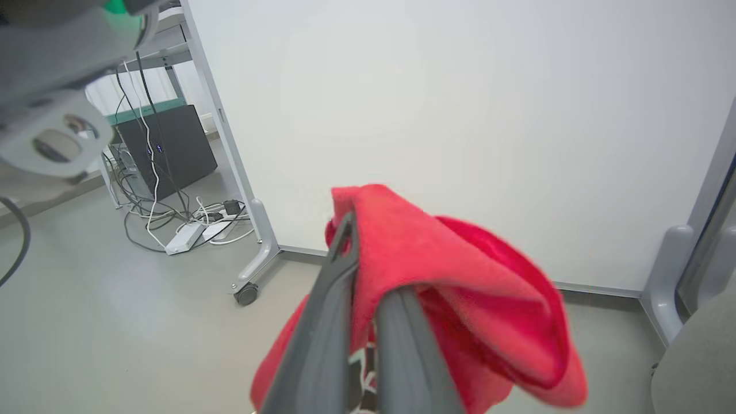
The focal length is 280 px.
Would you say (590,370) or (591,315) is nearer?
(590,370)

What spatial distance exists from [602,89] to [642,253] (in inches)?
12.92

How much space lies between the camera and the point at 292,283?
33.39 inches

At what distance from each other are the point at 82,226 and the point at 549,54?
2.175 m

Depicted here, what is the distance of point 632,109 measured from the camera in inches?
16.33

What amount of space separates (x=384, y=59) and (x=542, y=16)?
25.3 cm

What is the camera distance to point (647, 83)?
39.3cm

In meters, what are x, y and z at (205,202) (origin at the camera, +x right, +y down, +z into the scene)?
(-0.870, -0.011, 1.519)

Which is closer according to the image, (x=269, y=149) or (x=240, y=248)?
(x=269, y=149)

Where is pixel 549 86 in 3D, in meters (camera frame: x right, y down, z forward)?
(0.296, -0.190, 0.443)

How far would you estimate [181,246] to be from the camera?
1.098 meters

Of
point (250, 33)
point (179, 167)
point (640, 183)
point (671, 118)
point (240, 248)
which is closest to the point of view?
point (671, 118)

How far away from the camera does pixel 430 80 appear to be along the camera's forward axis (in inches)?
19.82

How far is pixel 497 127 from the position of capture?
1.641ft

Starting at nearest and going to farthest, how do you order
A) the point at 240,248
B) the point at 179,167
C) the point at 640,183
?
the point at 640,183
the point at 240,248
the point at 179,167

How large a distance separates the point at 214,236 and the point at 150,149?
0.834m

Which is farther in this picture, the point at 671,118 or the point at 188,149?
the point at 188,149

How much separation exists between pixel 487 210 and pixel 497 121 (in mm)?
182

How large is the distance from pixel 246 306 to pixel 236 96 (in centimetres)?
56.6

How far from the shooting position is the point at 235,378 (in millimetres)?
606

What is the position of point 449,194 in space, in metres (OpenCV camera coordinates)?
(0.177, -0.022, 0.598)

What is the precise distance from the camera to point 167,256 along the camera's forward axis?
43.47 inches

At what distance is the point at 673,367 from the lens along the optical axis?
326 millimetres
